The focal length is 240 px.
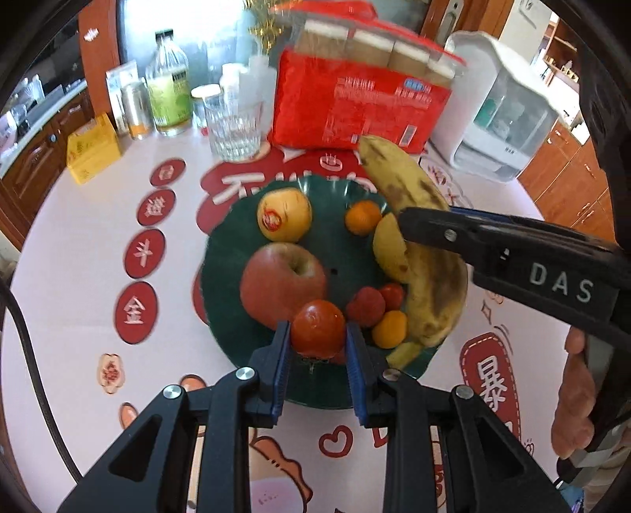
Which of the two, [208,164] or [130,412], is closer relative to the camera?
[130,412]

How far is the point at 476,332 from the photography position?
0.235 meters

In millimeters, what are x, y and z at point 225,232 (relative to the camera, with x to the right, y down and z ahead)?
(-83, -33, 216)

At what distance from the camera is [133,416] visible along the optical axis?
0.451 ft

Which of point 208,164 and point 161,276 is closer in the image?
point 161,276

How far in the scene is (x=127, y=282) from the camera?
0.196 meters

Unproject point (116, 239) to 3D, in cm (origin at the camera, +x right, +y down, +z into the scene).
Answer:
(-23.5, -3.4, 21.6)

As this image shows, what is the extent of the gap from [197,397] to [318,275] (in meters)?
0.122

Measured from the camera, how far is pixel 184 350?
0.591ft

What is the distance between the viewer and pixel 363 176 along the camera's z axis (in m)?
0.328

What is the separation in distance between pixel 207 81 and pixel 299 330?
0.456 metres

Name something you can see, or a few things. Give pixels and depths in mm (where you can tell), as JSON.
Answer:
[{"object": "white appliance", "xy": [501, 115]}, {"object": "yellow pear", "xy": [389, 251], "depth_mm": 208}, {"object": "red tomato", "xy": [318, 328], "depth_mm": 110}, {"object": "red apple", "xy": [282, 286], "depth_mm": 161}, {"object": "small orange", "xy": [389, 328], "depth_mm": 189}, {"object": "yellow box", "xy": [93, 152]}]

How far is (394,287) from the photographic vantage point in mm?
209

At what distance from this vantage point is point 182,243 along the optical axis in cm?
23.0

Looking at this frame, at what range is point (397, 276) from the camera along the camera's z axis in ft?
0.693

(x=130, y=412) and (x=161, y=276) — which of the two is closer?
(x=130, y=412)

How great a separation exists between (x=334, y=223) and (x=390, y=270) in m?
0.083

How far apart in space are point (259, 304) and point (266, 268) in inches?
0.99
